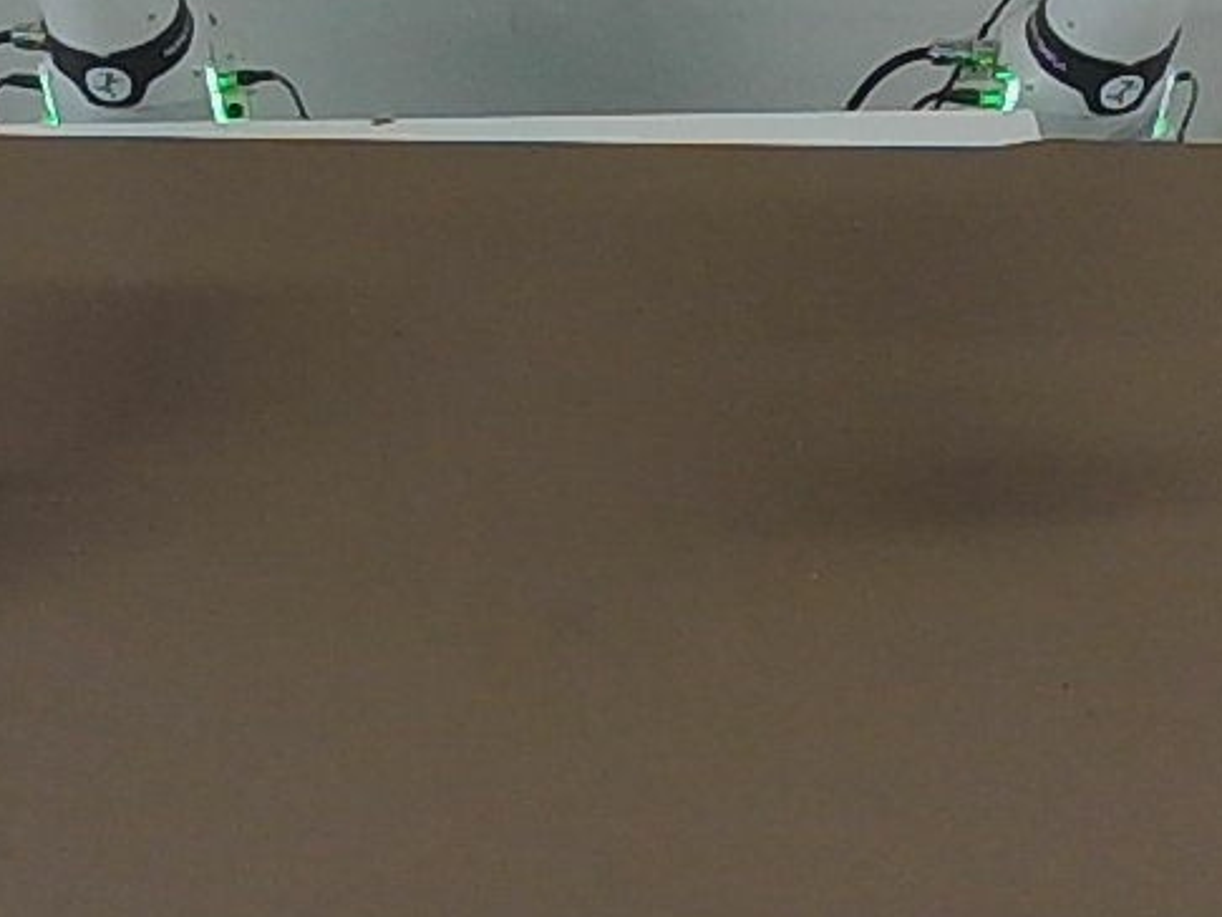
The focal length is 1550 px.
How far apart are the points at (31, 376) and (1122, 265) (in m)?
0.805
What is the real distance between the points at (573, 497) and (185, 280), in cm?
34.5
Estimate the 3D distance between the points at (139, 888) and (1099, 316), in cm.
76.4
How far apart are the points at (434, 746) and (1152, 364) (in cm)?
58.0
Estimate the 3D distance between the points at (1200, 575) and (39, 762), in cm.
74.1
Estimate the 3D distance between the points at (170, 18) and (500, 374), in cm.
43.6
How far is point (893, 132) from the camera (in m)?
1.259
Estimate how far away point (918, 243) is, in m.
1.188
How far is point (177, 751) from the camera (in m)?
0.936
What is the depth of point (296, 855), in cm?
89.9
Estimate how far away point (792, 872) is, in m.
0.899
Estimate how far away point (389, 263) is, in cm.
116.8
